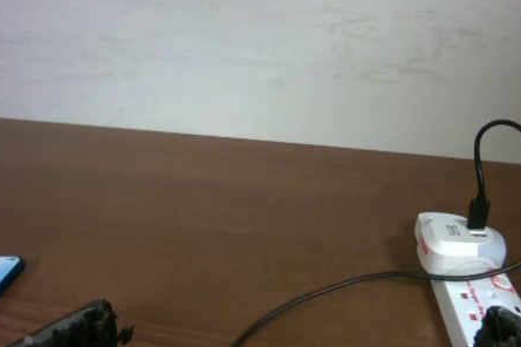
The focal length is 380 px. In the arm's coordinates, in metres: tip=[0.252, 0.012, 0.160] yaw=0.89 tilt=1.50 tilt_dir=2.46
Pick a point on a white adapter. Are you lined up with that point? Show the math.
White adapter: at (457, 252)
Spot straight below the gripper: below the picture
Gap right in the picture ≈ 0.136 m
Gap up in the picture ≈ 0.188 m
Picture right, in the arm's axes = (cos(yaw), sin(yaw)) = (cos(0.89), sin(0.89)) = (0.629, 0.777)
Picture up, in the arm's axes = (-sin(yaw), cos(yaw)) = (-0.777, 0.629)
Move = gap right × picture right + gap up × picture up = 0.136 × (0.629, 0.777) + 0.188 × (-0.777, 0.629) = (-0.061, 0.224) m
New position = tip + move = (0.252, 0.012) + (-0.061, 0.224) = (0.191, 0.236) m
Distance to move = √((-0.061)² + 0.224²) = 0.232 m
Lined up (within 0.02 m)? 0.232 ≥ 0.02, so no
